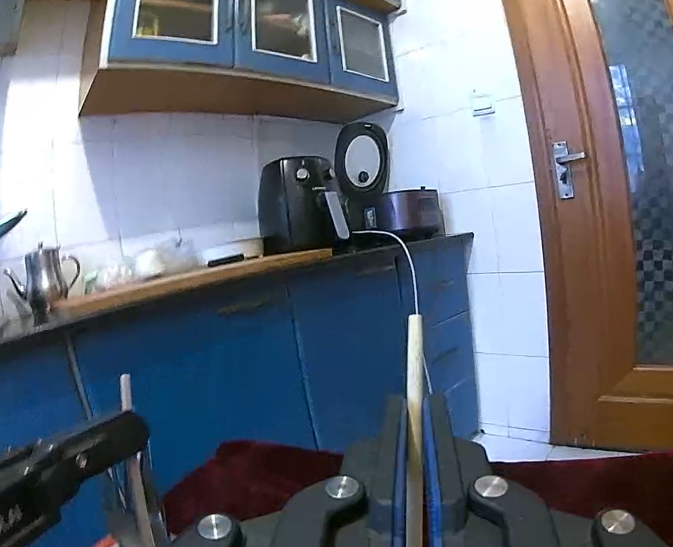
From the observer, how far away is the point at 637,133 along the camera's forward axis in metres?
0.91

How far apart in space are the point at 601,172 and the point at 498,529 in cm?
125.0

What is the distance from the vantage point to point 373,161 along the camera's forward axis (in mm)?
1513

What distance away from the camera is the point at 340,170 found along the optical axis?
140.1 cm

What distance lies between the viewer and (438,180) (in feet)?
4.74

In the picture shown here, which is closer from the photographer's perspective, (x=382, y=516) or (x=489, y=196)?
(x=382, y=516)

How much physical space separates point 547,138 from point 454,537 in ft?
4.29

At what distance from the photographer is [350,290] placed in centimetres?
100.3

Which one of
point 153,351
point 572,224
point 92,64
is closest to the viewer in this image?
point 153,351

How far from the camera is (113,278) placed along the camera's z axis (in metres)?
0.89

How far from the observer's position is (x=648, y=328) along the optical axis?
0.97 metres

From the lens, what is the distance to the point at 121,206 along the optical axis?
3.546ft

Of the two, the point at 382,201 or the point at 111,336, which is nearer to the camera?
the point at 111,336

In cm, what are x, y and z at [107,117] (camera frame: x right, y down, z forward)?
(-70.1, -46.6, 103.8)

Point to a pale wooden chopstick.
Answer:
(413, 353)

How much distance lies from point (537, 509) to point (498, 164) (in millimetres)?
1369

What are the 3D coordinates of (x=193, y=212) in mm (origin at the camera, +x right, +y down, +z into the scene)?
(-457, -195, 1246)

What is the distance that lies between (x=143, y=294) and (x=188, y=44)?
0.67m
